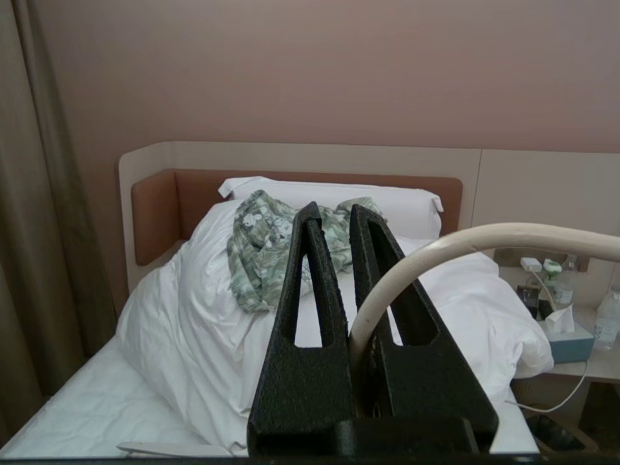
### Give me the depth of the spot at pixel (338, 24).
1.5 meters.

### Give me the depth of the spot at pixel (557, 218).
1.6 meters.

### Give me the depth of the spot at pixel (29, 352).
1.6 meters.

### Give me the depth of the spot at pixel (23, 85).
1.5 meters.

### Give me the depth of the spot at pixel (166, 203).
1.5 meters.

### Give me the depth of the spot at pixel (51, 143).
1.7 meters.

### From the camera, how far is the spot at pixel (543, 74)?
1.4 meters.

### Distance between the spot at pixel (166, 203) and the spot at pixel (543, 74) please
1.4 meters.

